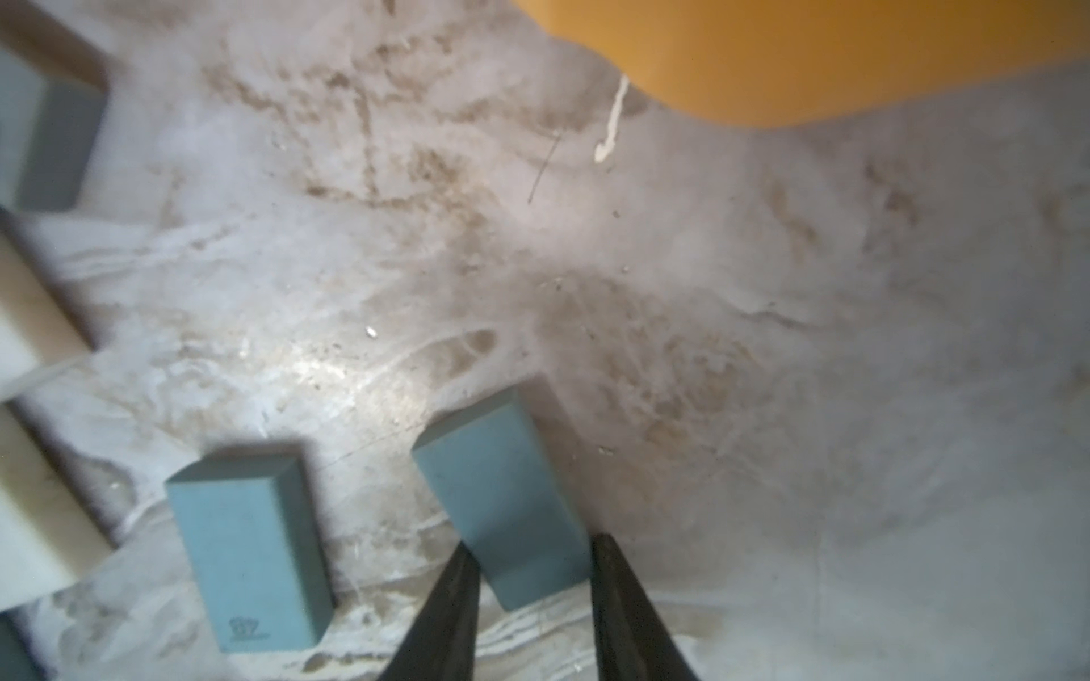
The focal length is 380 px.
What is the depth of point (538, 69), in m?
0.07
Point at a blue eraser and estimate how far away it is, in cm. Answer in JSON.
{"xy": [240, 500], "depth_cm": 8.1}
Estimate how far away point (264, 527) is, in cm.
8.2
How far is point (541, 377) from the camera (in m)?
0.09
